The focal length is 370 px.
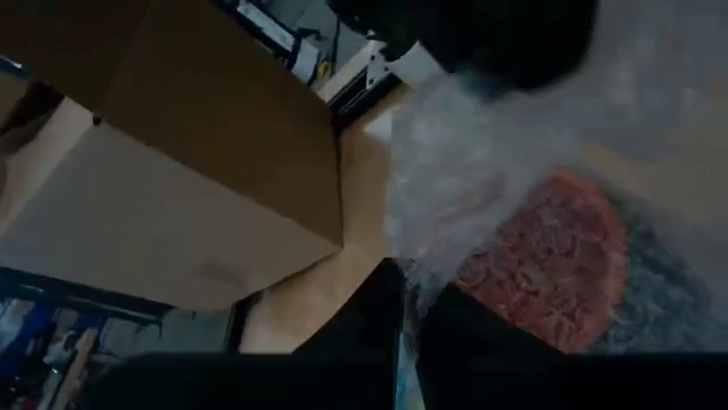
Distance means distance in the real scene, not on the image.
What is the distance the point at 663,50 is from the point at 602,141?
70mm

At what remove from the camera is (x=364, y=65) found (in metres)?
0.60

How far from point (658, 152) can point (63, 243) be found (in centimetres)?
50.8

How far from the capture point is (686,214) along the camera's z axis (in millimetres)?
196

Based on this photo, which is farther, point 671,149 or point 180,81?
point 180,81

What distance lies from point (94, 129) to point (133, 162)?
0.120ft

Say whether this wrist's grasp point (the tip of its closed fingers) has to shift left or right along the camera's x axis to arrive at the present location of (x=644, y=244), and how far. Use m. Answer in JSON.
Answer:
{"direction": "right", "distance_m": 0.143}

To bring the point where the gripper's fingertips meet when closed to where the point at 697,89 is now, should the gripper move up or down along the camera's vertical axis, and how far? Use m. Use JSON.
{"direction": "up", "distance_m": 0.090}

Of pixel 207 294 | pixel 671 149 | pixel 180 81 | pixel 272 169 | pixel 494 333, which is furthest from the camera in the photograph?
pixel 207 294

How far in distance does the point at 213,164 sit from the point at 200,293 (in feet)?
0.79

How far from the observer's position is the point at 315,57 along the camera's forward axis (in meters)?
3.07

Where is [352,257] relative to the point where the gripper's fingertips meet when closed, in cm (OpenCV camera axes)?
(-2.7, 3.7, 30.7)

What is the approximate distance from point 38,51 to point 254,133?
7.05 inches

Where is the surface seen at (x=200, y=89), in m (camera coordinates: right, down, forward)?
(-0.157, -0.112, 0.346)

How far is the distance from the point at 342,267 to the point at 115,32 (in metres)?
0.30

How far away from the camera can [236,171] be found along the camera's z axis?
34.0 cm

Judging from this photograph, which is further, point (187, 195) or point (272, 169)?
point (272, 169)

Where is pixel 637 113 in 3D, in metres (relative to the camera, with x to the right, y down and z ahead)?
(0.174, -0.061, 0.235)

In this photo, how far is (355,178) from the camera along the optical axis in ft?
1.59

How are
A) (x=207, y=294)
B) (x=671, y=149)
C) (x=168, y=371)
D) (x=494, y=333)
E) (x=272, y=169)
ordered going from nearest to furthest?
(x=168, y=371)
(x=494, y=333)
(x=671, y=149)
(x=272, y=169)
(x=207, y=294)

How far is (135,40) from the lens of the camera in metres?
0.30

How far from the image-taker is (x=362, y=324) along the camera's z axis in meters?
0.07

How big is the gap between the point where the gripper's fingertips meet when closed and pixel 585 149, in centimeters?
20.6

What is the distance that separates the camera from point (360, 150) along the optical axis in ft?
1.67

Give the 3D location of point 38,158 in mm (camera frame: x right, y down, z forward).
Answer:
(-283, -43, 314)

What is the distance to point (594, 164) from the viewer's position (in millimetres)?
242
